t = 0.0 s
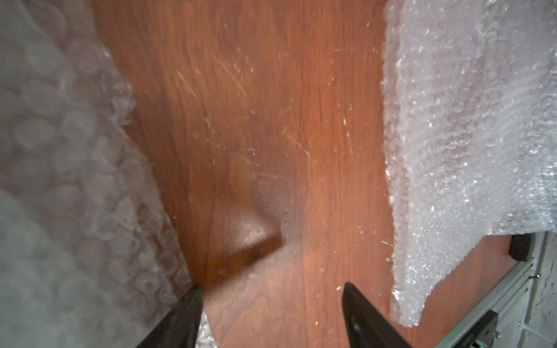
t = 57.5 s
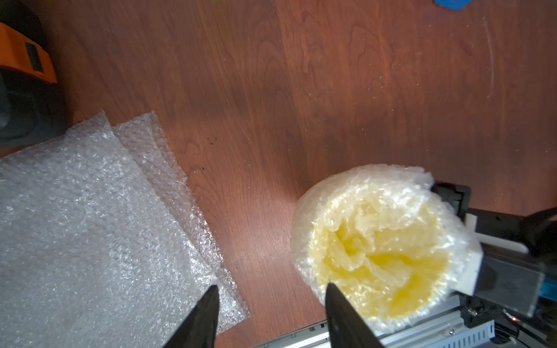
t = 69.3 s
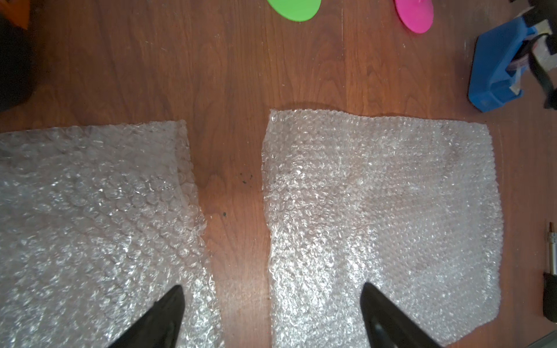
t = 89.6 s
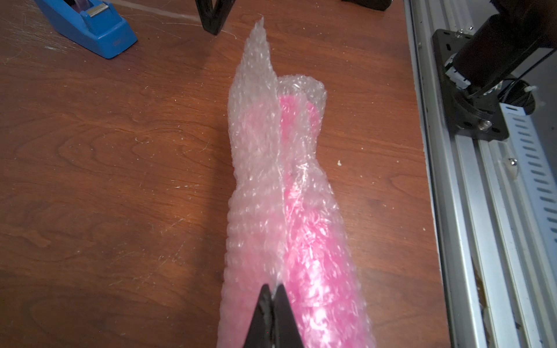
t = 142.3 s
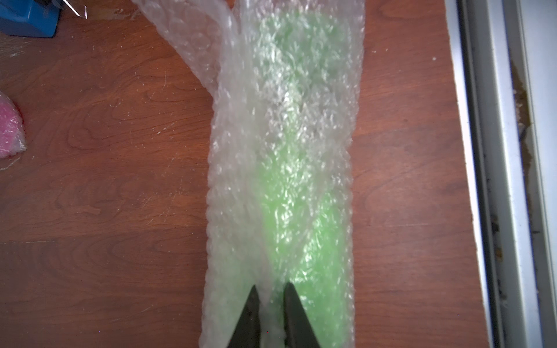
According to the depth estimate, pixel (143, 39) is 20.7 centimeters from the camera.
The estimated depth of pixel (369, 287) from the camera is 15.4 centimeters.
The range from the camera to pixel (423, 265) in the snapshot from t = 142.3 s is 14.7 centimeters.
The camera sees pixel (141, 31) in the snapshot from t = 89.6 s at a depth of 27.3 centimeters.
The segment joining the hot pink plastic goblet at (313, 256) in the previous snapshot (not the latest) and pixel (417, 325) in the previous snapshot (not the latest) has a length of 14.8 centimeters.
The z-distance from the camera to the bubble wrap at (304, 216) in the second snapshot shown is 13.9 centimeters.
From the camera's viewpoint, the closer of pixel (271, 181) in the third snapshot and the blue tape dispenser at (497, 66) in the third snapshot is pixel (271, 181) in the third snapshot.
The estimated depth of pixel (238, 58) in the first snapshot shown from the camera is 8.5 centimeters.
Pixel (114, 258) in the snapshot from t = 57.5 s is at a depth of 24.1 centimeters.
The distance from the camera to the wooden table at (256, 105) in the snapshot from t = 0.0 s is 9.1 centimeters.
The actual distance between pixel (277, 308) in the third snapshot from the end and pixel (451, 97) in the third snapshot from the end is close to 36.6 centimeters.
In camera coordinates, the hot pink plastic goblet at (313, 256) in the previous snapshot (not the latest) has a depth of 9.5 centimeters.
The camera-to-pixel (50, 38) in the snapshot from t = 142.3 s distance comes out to 24.3 centimeters.
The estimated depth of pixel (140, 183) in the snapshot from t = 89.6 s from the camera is 19.1 centimeters.
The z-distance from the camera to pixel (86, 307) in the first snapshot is 7.4 centimeters.
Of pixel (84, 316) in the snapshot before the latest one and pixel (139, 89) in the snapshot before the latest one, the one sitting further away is pixel (139, 89) in the snapshot before the latest one.
